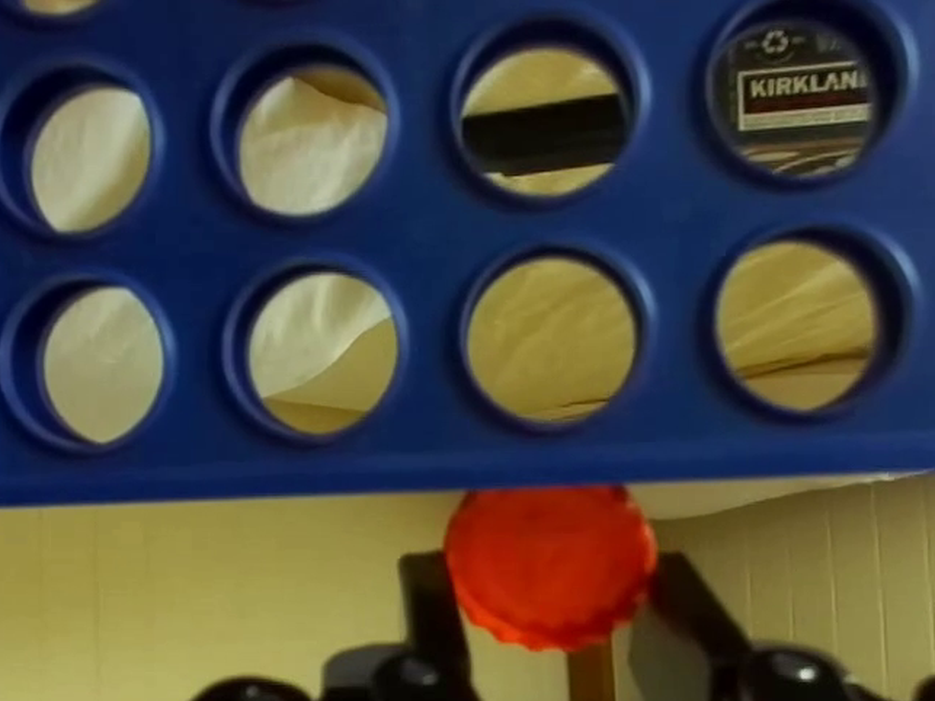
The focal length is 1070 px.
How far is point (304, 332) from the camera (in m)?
0.548
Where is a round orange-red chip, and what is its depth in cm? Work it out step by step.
Pixel: (550, 547)
Edge pixels: (449, 573), (654, 566)
Span in pixels = √((654 − 449)² + (573 − 566)²) = 205 px
Real span ≈ 3.0 cm
Distance = focal length × real span / span in pixels = 1070 × 3.0 / 205 = 15.7 cm
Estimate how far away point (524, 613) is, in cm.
15.6
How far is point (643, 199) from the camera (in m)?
0.149
